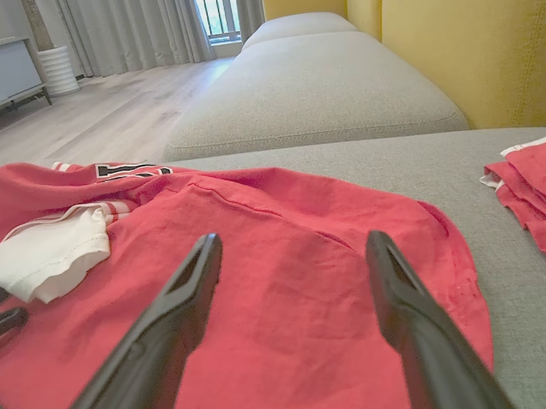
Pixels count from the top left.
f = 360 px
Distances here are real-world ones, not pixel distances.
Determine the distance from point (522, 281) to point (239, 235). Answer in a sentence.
It's about 0.6 ft.
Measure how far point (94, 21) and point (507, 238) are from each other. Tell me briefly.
Looks like 13.6 ft.
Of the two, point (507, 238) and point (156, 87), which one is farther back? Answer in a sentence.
It's point (156, 87).
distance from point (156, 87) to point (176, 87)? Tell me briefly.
About 0.7 ft, straight-line.
